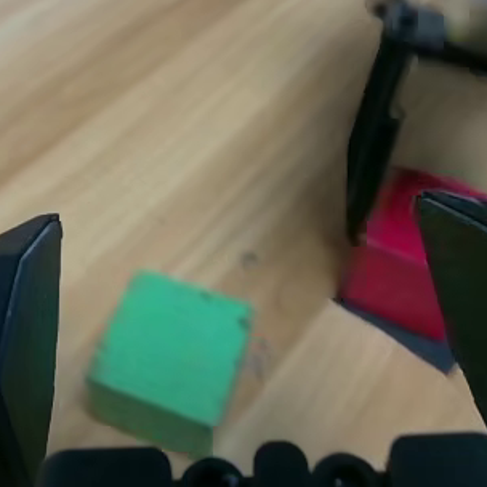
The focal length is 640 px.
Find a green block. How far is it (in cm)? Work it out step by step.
Location: (170, 351)
Opposite edges: (103, 341), (233, 384)
Span in the image = sqrt((233 - 103)^2 + (384 - 341)^2) = 137 px
True span ≈ 4.0 cm
Distance from the camera = focal length * true span / span in the image = 640 * 4.0 / 137 = 18.7 cm
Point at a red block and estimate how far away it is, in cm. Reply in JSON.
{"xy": [388, 282], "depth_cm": 22.3}
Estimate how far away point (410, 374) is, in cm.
22.0
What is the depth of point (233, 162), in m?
0.278
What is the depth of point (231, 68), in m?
0.316
